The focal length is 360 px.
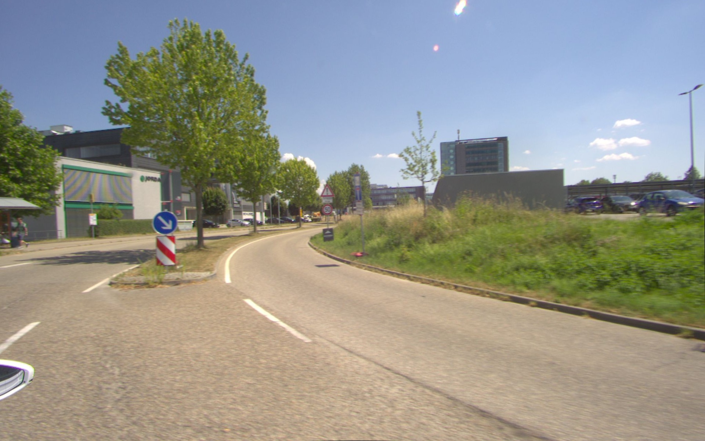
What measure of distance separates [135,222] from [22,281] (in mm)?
27829

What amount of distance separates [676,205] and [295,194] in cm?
3521

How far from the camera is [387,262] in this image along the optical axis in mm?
11360

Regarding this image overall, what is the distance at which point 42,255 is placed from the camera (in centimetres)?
1593

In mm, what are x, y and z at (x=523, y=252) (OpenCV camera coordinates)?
(4083, 586, 8631)

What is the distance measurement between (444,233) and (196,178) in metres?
11.6

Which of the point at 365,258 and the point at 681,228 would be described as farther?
the point at 365,258

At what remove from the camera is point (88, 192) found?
33.9 meters

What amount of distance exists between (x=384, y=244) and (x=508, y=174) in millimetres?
7400

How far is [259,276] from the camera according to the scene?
10.2 meters

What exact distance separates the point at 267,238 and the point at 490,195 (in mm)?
18497

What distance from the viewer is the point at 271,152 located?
30.5 m

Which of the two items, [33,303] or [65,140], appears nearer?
[33,303]

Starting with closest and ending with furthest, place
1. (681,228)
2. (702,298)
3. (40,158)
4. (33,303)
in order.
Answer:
(702,298), (33,303), (681,228), (40,158)

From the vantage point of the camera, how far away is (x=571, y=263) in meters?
7.30

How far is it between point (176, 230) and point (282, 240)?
1728 centimetres

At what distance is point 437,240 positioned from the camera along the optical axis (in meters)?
11.9

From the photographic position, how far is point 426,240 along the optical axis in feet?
39.2

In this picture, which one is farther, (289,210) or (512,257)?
(289,210)

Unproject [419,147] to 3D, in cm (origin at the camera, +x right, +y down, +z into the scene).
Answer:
(246, -281, 1325)

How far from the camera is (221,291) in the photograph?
803 centimetres

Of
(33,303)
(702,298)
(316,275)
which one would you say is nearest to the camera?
(702,298)

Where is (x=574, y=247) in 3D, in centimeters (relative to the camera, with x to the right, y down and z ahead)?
(490, 42, 796)
